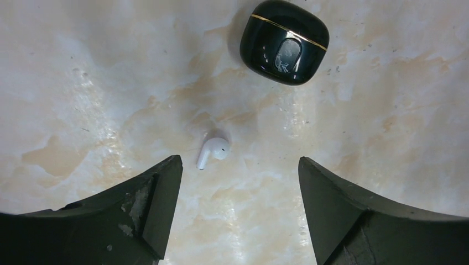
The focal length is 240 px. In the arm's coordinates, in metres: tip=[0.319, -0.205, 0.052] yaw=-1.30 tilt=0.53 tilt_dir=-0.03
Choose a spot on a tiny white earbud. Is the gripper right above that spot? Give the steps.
Tiny white earbud: pixel (215, 146)
Where the gripper would land: (229, 140)
Gap right in the image ≈ -0.011 m
Gap up in the image ≈ -0.004 m
Image right, in the arm's axes = (cos(yaw), sin(yaw)) = (cos(-1.30), sin(-1.30)) = (0.267, -0.964)
Image up, in the arm's axes = (-sin(yaw), cos(yaw)) = (0.964, 0.267)
Move = gap right × image right + gap up × image up = -0.011 × (0.267, -0.964) + (-0.004) × (0.964, 0.267) = (-0.007, 0.010) m
Target = tip + move = (0.319, -0.205) + (-0.007, 0.010) = (0.312, -0.195) m
Distance to move = √((-0.007)² + 0.010²) = 0.012 m
Lined up (within 0.02 m)? 0.012 < 0.02, so yes
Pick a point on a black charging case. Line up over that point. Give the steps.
Black charging case: pixel (285, 35)
Where the gripper would land: (229, 140)
Gap right in the image ≈ 0.029 m
Gap up in the image ≈ 0.075 m
Image right, in the arm's axes = (cos(yaw), sin(yaw)) = (cos(-1.30), sin(-1.30)) = (0.267, -0.964)
Image up, in the arm's axes = (-sin(yaw), cos(yaw)) = (0.964, 0.267)
Move = gap right × image right + gap up × image up = 0.029 × (0.267, -0.964) + 0.075 × (0.964, 0.267) = (0.080, -0.008) m
Target = tip + move = (0.319, -0.205) + (0.080, -0.008) = (0.399, -0.213) m
Distance to move = √(0.080² + (-0.008)²) = 0.080 m
Already lined up (within 0.02 m)? 0.080 ≥ 0.02, so no
